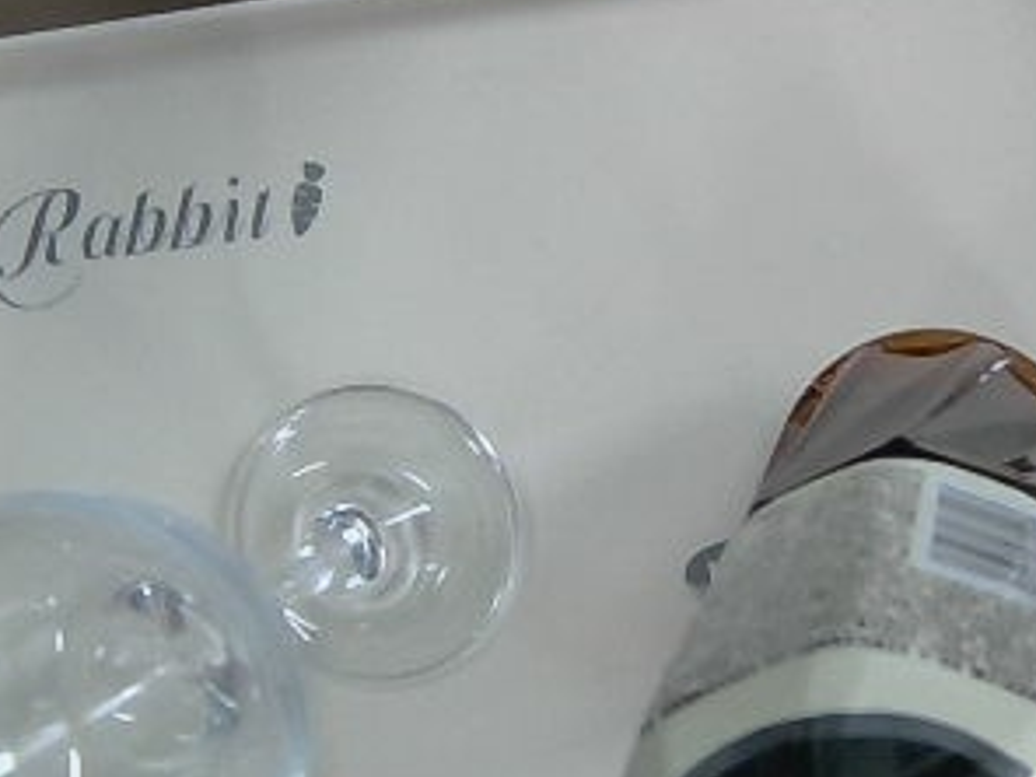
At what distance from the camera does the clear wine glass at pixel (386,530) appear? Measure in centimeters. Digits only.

37.3

